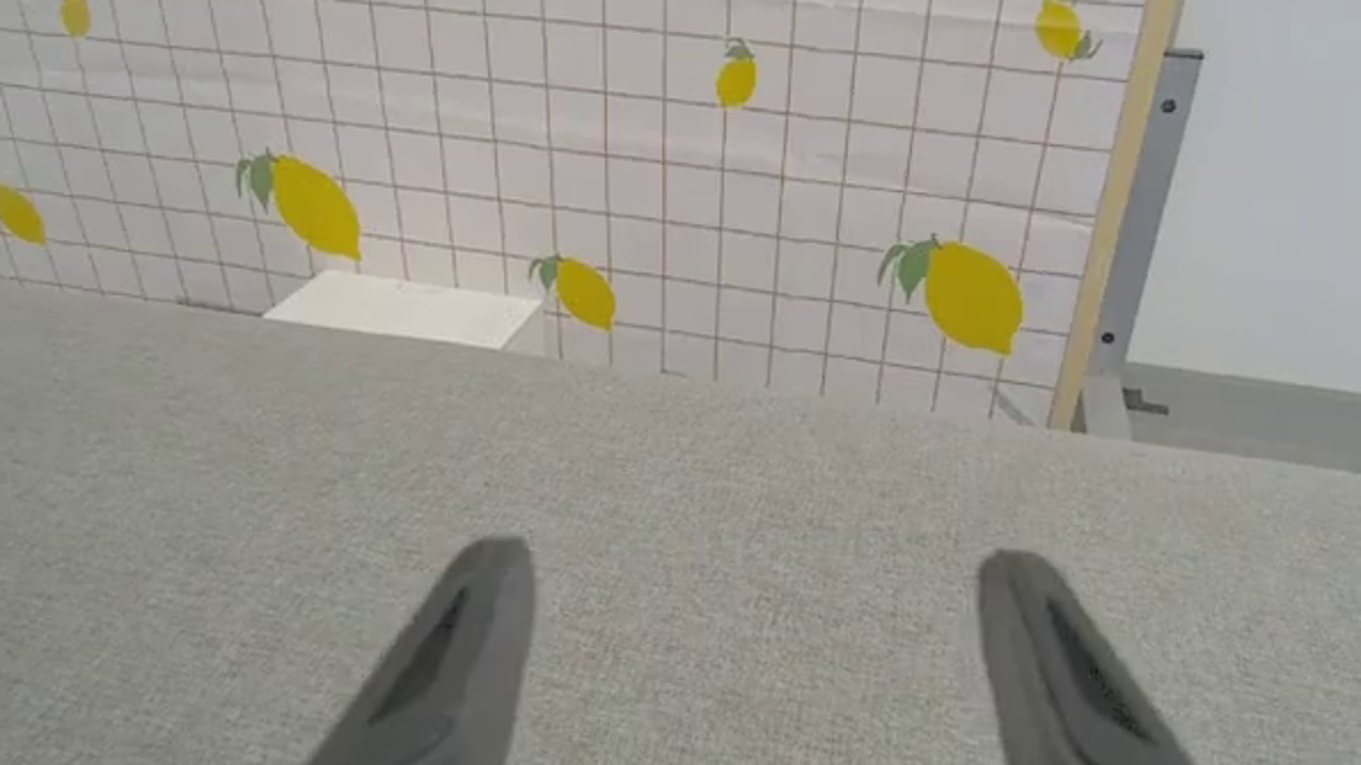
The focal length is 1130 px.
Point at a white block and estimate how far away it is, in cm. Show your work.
Location: (340, 289)
Opposite edges: (294, 294), (544, 326)
Size in the image = √((544 - 294)² + (326 - 294)²) = 252 px
Actual size ≈ 22.7 cm
Distance from the camera = focal length × actual size / size in the image = 1130 × 22.7 / 252 = 101.8 cm
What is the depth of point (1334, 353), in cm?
104.0
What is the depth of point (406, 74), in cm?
91.9
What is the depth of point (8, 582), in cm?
32.2
